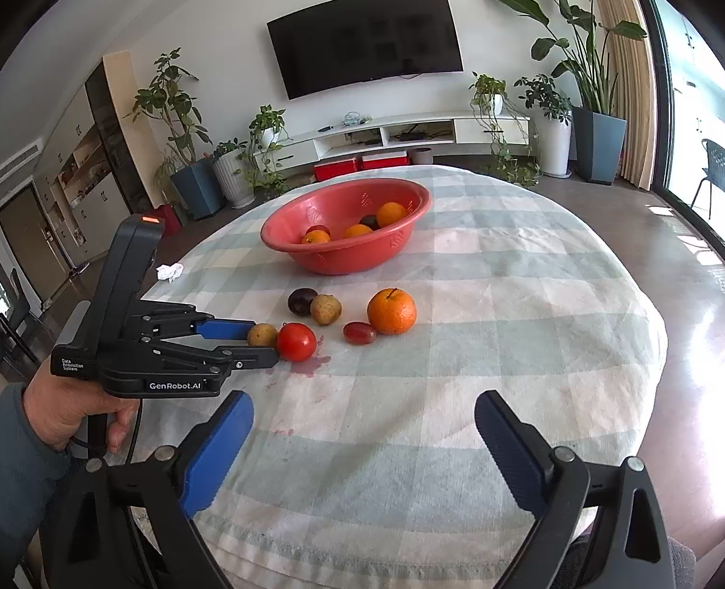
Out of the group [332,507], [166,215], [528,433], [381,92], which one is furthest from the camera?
[166,215]

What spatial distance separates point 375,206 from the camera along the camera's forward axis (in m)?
0.390

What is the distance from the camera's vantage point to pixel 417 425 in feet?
0.547

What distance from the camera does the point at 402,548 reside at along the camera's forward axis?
10.7 centimetres

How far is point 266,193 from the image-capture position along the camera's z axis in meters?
2.134

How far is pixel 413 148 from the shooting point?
77.26 inches

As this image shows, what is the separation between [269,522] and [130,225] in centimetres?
18.8

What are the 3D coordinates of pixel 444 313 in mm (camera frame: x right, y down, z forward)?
(70, 16, 238)

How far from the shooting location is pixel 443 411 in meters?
0.171

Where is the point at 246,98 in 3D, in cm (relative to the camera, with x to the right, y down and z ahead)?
(-97.5, -168.0, 190.3)

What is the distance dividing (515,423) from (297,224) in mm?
349

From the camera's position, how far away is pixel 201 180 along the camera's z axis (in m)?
2.141

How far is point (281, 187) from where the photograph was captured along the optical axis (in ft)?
6.779

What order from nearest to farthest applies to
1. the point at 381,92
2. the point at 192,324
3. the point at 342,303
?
the point at 192,324, the point at 342,303, the point at 381,92

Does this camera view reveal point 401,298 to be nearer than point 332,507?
No

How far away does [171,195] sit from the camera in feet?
7.887

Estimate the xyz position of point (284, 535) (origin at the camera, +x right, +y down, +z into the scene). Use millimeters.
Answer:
(-45, 137, 120)

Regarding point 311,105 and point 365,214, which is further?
point 311,105

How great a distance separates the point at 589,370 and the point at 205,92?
2983mm

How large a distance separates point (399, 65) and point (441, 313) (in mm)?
2198

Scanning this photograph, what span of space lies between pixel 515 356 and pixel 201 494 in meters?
0.206

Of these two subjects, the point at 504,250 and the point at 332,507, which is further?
the point at 504,250

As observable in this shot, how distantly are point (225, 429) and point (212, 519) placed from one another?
122mm
